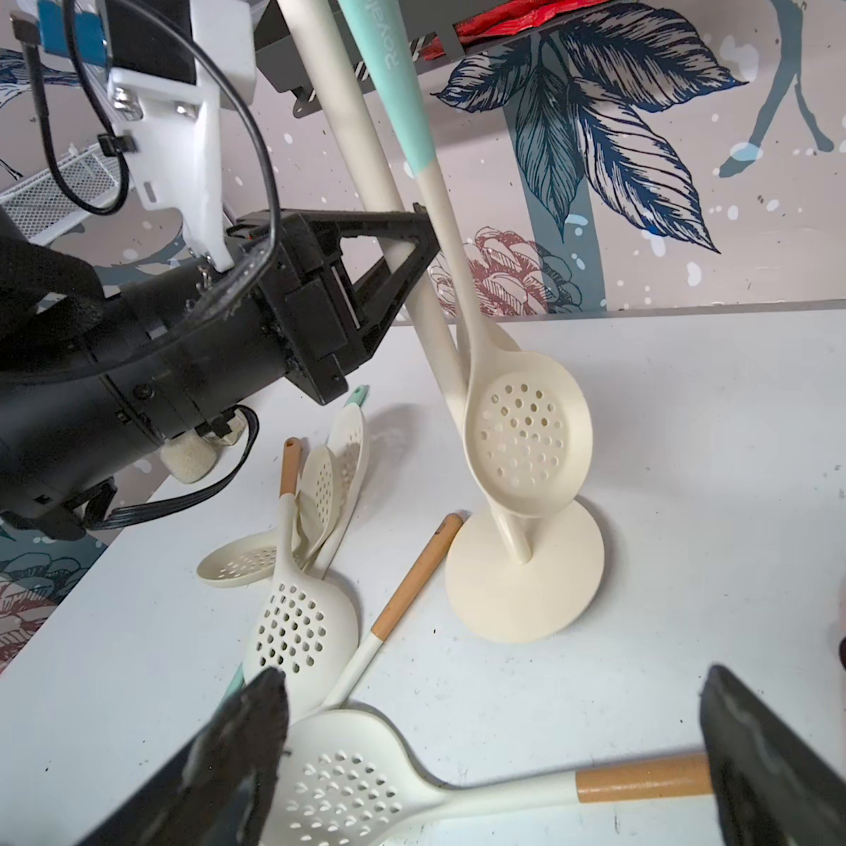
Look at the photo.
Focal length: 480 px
### What is the Euclidean distance from the gripper fingertips to the mint-green handle at column 394, row 77, in millimetres? A rough figure will do. Answer in a sentence.
That's about 209 mm.

